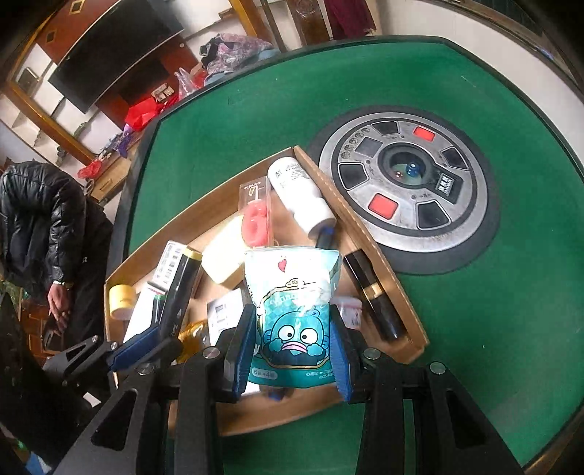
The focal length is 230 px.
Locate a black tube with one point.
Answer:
(376, 295)

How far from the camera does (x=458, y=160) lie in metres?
0.182

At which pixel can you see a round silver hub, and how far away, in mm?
(406, 182), 193 mm

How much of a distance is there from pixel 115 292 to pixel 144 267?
0.052 meters

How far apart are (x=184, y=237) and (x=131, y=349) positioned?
142 mm

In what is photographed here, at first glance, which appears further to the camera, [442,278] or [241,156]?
[241,156]

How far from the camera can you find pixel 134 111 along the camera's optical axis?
1.362 meters

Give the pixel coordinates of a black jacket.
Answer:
[39,223]

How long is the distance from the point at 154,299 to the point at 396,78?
0.459 m

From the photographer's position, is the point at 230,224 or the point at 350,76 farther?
the point at 350,76

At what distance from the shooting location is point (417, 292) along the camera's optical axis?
0.160 metres

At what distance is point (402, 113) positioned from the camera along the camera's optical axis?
22.6cm

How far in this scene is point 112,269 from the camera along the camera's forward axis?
27.6 centimetres

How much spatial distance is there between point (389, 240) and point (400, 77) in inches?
12.27

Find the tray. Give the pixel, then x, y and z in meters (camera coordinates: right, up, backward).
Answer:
(369,237), at (0.054, 0.010, -0.144)

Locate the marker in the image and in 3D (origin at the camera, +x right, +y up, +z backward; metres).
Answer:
[180,288], at (-0.076, -0.025, -0.142)

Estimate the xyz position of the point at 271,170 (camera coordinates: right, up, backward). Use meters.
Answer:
(-0.017, 0.076, -0.199)

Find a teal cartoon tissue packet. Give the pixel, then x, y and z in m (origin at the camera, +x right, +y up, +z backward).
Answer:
[296, 313], at (0.003, -0.029, -0.101)

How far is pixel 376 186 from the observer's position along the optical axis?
20.0cm

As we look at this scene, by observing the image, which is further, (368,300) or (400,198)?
(400,198)

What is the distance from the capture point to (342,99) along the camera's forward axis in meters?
0.264

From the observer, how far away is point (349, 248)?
0.183m

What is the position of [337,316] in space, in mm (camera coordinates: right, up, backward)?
(23, -31, -103)
